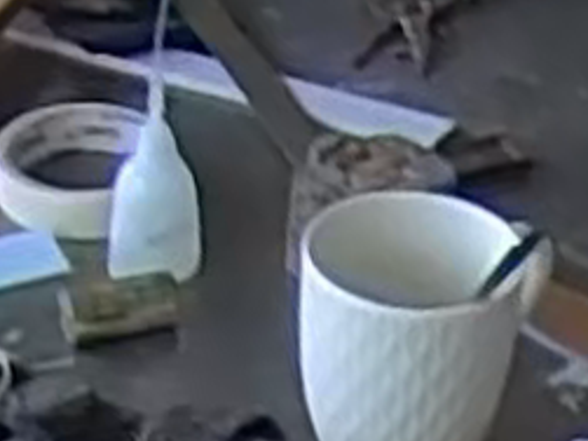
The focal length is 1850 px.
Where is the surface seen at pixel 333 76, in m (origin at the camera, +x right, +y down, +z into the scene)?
(0.021, -0.078, 1.010)

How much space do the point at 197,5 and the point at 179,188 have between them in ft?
0.840

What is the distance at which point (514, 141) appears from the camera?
38.71 inches

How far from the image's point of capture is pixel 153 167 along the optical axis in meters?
0.833

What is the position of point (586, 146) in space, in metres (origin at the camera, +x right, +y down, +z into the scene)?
(0.153, -0.039, 0.991)

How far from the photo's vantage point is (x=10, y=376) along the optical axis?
2.591 ft

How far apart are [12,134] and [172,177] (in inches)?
4.53

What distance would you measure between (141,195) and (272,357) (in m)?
0.093

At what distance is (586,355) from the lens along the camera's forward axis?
81.9 cm

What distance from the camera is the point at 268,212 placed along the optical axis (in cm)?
93.2

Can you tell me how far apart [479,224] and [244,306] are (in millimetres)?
168

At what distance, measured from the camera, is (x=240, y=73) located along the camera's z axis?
100.8cm

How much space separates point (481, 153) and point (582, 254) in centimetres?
10.1

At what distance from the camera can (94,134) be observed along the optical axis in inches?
36.62

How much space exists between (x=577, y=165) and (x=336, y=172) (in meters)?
0.181

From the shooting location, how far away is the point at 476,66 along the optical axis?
1049 mm

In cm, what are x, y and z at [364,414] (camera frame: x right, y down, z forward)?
(2.6, 7.2, 69.9)

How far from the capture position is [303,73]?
1010mm
